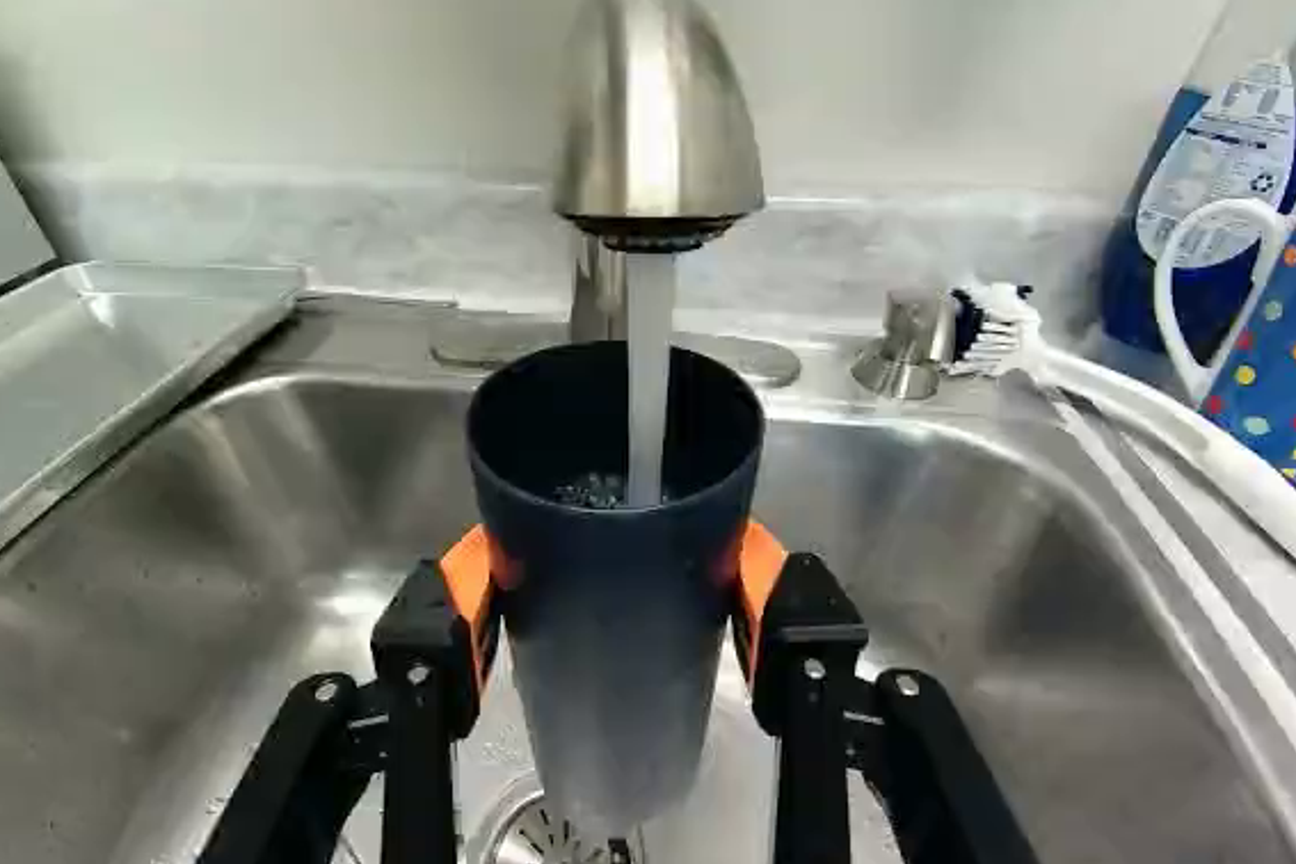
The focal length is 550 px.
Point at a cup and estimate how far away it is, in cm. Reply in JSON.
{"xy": [618, 597], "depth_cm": 12.3}
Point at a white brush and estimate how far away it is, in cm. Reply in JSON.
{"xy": [1009, 344], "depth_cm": 34.4}
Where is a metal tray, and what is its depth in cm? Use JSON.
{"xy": [3, 408], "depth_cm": 35.3}
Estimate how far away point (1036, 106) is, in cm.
35.2
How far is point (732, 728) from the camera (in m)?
0.399
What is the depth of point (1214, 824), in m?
0.194
